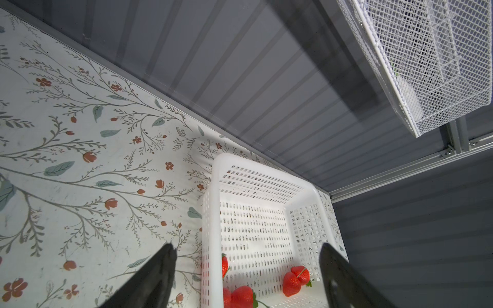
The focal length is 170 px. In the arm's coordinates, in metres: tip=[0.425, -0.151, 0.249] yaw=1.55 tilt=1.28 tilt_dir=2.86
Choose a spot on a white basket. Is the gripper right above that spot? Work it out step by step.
White basket: at (266, 221)
Spot straight below the gripper: (132, 287)
Offset right in the picture ≈ 0.258 m
Offset up in the picture ≈ 0.143 m
Picture right, in the arm's axes = (cos(yaw), sin(yaw)) = (cos(1.55), sin(1.55)) = (0.021, 1.000)
Picture up, in the arm's axes = (-sin(yaw), cos(yaw)) = (-1.000, 0.021)
Move = offset right × picture right + offset up × picture up = 0.258 × (0.021, 1.000) + 0.143 × (-1.000, 0.021) = (-0.138, 0.261) m
New position = tip + move = (0.425, -0.151) + (-0.138, 0.261) = (0.287, 0.110) m
Distance to move = √((-0.138)² + 0.261²) = 0.295 m
Lined up (within 0.02 m)? 0.295 ≥ 0.02, so no
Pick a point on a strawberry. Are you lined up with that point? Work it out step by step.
Strawberry: at (291, 286)
Spot straight below the gripper: (132, 287)
Offset right in the picture ≈ 0.302 m
Offset up in the picture ≈ 0.018 m
Picture right, in the arm's axes = (cos(yaw), sin(yaw)) = (cos(1.55), sin(1.55)) = (0.021, 1.000)
Picture up, in the arm's axes = (-sin(yaw), cos(yaw)) = (-1.000, 0.021)
Move = offset right × picture right + offset up × picture up = 0.302 × (0.021, 1.000) + 0.018 × (-1.000, 0.021) = (-0.012, 0.302) m
New position = tip + move = (0.425, -0.151) + (-0.012, 0.302) = (0.413, 0.151) m
Distance to move = √((-0.012)² + 0.302²) = 0.302 m
Lined up (within 0.02 m)? 0.302 ≥ 0.02, so no
